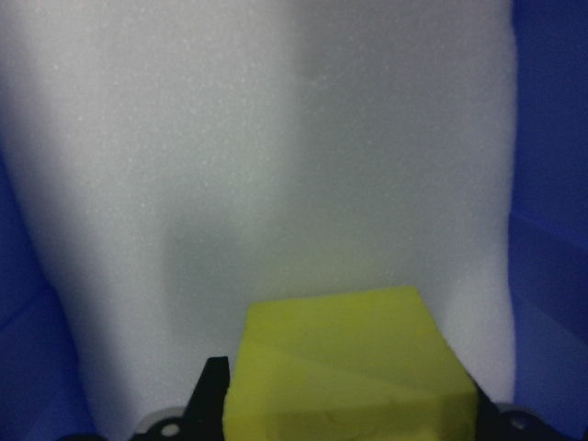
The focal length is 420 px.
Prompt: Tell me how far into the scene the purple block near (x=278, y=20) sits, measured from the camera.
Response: not in this picture

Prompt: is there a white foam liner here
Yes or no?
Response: yes

